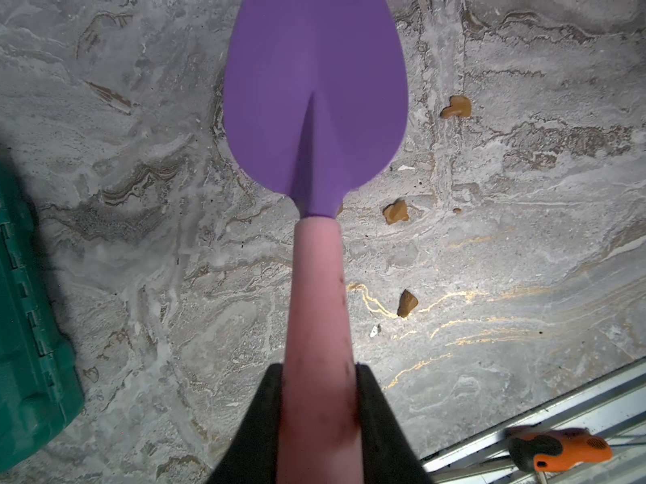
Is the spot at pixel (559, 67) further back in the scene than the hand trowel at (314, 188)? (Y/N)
Y.

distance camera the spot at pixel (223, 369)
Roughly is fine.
It's roughly 26 centimeters from the lens.

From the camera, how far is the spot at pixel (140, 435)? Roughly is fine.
Depth: 27 centimeters.

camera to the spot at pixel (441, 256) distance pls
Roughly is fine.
Maybe 26 centimeters.

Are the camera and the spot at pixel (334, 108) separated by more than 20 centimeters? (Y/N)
N.

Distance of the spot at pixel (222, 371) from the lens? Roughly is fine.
Depth: 26 centimeters.

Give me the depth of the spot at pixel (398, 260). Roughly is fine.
Roughly 26 centimeters.

